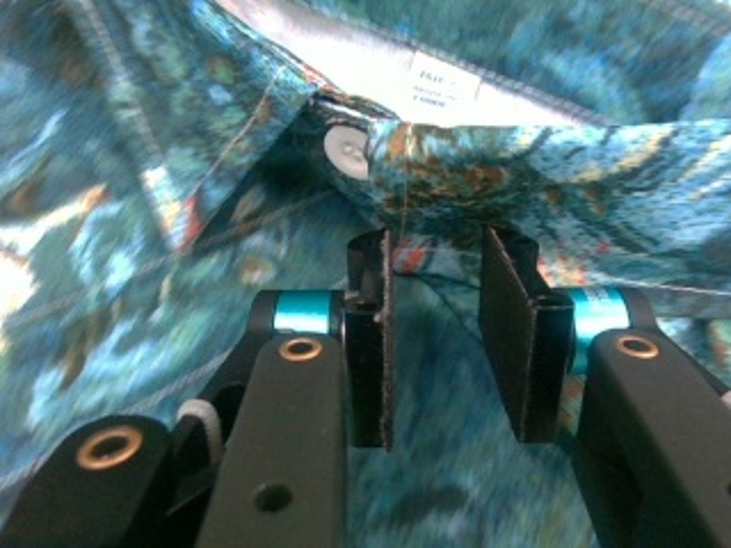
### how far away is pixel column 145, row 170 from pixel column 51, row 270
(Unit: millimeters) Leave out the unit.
34

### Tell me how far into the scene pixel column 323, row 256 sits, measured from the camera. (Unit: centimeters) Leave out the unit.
12.1

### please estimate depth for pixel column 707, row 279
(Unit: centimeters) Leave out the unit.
9.2

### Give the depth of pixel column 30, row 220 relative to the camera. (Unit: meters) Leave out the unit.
0.128

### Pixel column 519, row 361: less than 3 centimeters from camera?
No.

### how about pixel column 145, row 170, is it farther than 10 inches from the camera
No.

